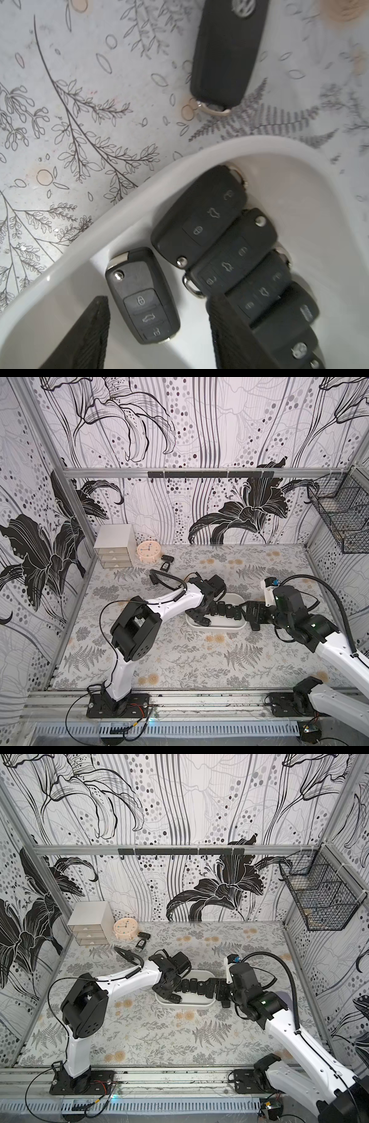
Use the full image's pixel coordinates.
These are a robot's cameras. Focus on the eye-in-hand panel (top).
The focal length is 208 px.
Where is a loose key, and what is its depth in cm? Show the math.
Location: (227, 51)
Endpoints: (195, 47), (256, 60)
Apparent span = √((256 − 195)² + (60 − 47)²) = 62 px
Actual span ≈ 3.5 cm
Depth = focal length × actual span ÷ apparent span = 208 × 3.5 ÷ 62 = 11.7 cm
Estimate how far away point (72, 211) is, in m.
0.131
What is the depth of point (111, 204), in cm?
13.4
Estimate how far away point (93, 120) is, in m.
0.122
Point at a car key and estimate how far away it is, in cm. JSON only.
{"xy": [142, 295], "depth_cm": 13.0}
